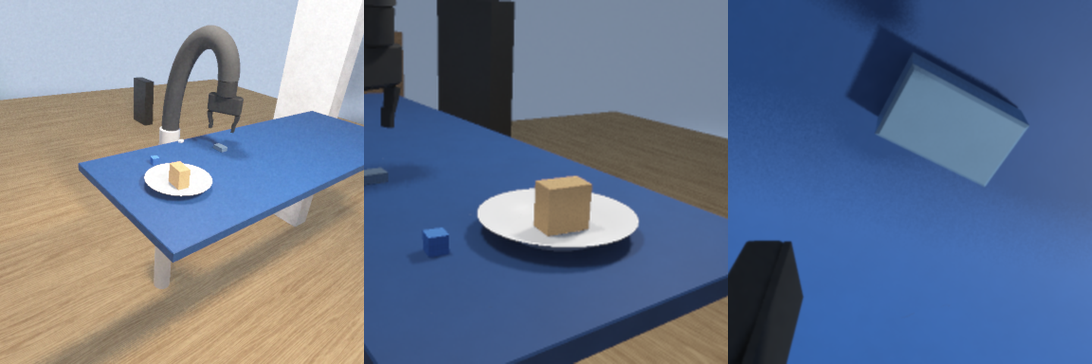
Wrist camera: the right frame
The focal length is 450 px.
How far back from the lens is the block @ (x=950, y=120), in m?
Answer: 0.161 m
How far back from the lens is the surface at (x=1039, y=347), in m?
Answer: 0.246 m
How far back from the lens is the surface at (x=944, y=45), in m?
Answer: 0.165 m
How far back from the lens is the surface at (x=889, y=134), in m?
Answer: 0.163 m
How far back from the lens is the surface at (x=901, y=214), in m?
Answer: 0.202 m
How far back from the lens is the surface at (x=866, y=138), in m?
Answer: 0.184 m
